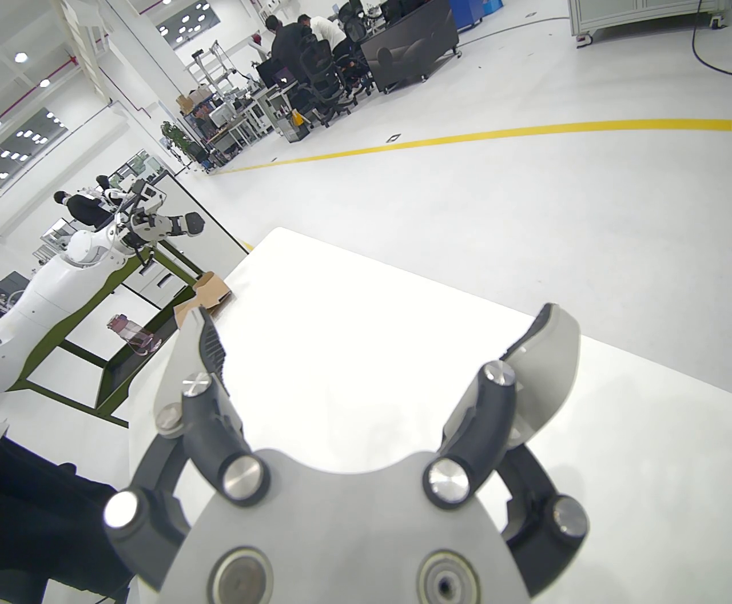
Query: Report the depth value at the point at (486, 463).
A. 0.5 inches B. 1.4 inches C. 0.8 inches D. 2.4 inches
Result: D
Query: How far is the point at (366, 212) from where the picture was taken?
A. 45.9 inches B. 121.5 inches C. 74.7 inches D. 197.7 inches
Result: C
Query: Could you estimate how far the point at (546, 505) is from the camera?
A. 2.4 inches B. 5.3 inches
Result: A
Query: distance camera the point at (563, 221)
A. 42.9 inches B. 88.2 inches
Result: A
